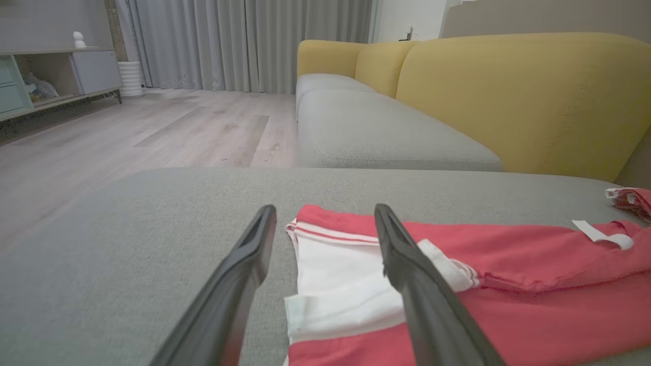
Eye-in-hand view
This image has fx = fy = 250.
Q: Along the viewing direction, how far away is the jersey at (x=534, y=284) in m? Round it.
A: 0.2 m
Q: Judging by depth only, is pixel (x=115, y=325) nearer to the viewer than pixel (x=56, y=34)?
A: Yes
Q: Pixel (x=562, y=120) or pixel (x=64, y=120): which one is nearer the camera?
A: Pixel (x=562, y=120)
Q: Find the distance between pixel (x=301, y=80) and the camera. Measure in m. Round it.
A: 2.2 m
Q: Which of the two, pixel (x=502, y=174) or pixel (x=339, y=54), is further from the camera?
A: Pixel (x=339, y=54)
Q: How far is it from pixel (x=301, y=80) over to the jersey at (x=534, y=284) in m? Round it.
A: 2.3 m
